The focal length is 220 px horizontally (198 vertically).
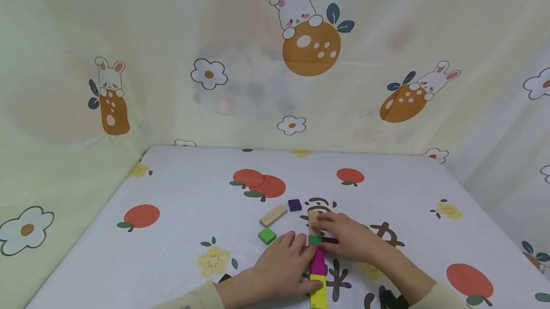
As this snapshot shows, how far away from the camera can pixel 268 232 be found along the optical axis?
0.519 metres

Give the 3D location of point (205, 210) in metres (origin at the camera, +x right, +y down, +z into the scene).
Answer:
(-0.178, 0.160, 0.566)

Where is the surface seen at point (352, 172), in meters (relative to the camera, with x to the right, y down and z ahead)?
(0.247, 0.064, 0.718)

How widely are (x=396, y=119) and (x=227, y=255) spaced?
0.644 m

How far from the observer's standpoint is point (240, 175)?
67.7 centimetres

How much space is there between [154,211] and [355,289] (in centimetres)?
49.1

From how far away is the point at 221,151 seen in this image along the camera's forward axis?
768 mm

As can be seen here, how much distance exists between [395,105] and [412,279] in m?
0.503

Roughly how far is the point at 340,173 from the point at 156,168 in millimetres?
574

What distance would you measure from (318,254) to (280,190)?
8.41 inches

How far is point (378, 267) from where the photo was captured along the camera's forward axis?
1.258 feet

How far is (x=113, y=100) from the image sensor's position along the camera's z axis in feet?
1.818

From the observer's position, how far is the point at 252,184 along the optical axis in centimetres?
64.9

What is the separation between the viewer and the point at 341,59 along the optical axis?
0.537 m

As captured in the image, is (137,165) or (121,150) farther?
(137,165)

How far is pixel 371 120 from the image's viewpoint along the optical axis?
703 mm

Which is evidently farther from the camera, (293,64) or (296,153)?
(296,153)

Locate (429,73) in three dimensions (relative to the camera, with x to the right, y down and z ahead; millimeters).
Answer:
(409, -237, 601)

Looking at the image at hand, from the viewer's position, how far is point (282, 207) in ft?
1.916

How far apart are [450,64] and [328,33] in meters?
0.344

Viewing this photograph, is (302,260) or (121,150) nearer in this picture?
(302,260)

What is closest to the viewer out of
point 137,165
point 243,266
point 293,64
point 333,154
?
point 243,266

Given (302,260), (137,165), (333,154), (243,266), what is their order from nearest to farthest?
(302,260)
(243,266)
(137,165)
(333,154)
